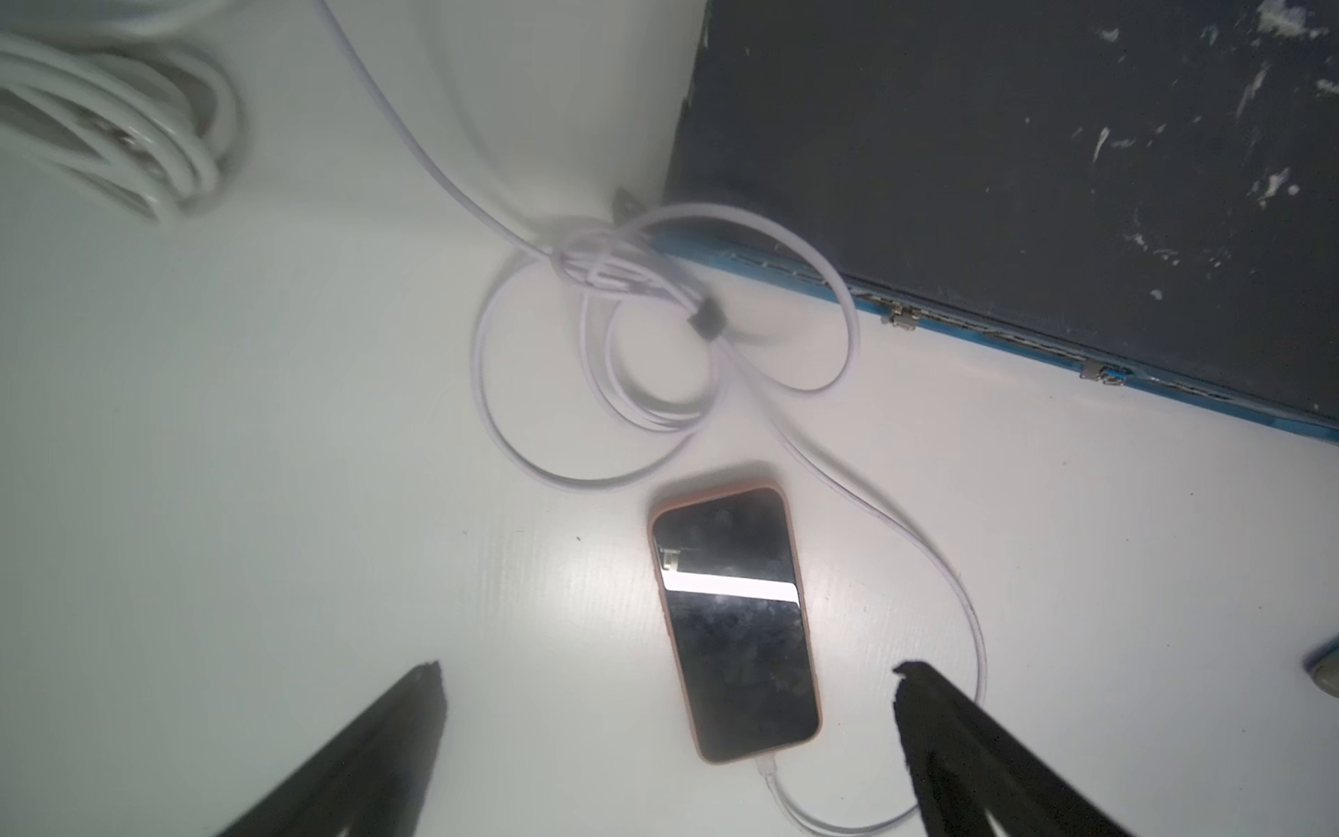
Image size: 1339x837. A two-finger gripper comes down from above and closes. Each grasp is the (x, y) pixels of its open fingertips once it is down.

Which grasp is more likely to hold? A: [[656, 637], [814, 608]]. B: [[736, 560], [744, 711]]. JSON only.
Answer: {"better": "A", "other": "too_narrow"}

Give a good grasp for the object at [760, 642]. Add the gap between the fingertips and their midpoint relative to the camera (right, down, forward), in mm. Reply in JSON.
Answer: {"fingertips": [[657, 644], [815, 604]], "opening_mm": 90, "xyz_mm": [38, 108, 259]}

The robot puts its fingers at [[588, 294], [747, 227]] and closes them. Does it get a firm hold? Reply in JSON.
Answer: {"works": false, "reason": "finger_hits_object"}

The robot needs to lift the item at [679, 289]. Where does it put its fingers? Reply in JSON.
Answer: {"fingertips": [[697, 285], [723, 179]]}

